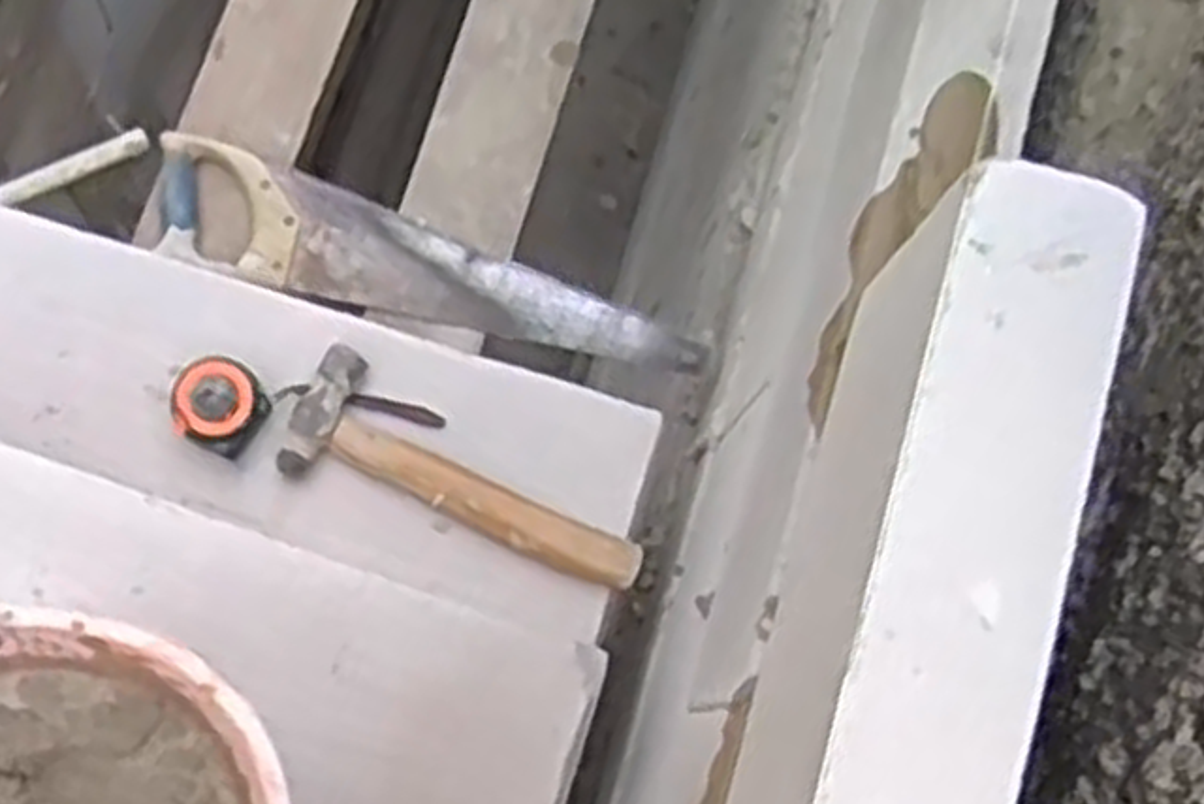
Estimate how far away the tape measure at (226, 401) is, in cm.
109.5
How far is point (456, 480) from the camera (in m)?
1.077
